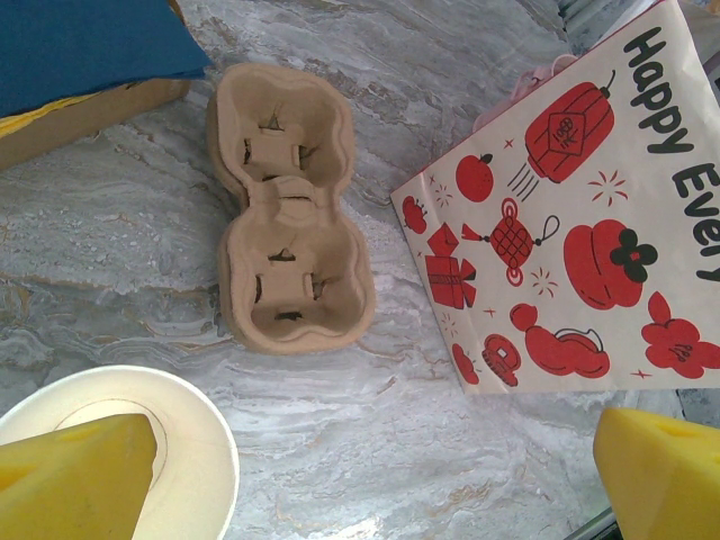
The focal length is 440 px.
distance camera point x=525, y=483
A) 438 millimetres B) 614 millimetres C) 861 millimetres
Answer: A)
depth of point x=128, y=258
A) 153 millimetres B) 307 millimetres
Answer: B)
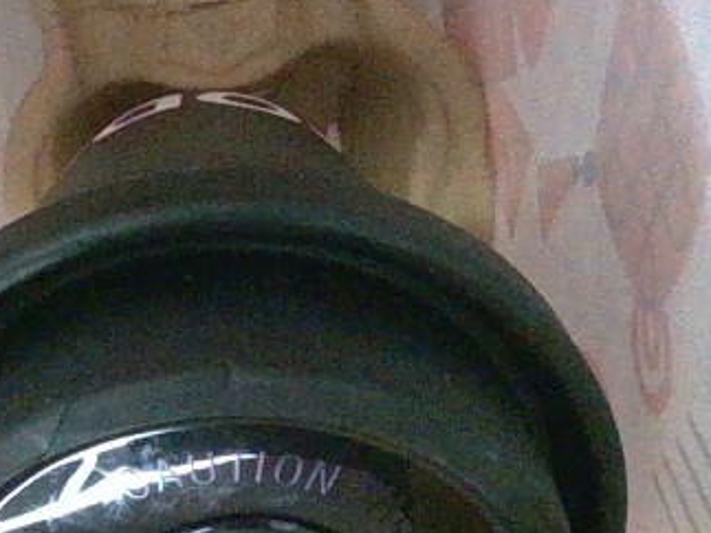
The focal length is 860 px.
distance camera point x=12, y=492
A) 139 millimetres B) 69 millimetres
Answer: B)
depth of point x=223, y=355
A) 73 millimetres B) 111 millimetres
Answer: A)
